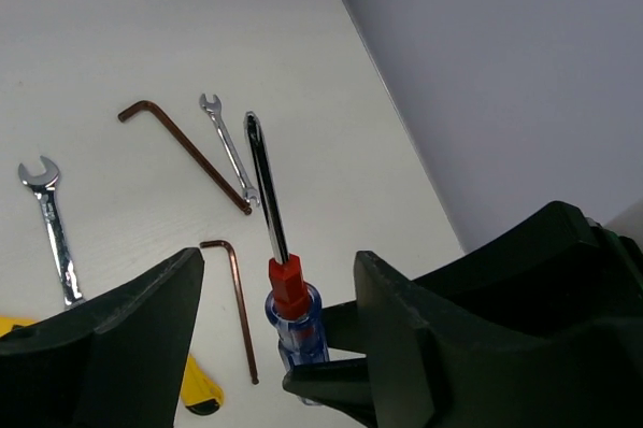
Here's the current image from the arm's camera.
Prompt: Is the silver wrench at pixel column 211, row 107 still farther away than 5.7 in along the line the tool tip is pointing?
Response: Yes

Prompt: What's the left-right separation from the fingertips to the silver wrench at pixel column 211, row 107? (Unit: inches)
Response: 3.4 left

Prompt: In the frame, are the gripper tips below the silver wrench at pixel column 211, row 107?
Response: Yes

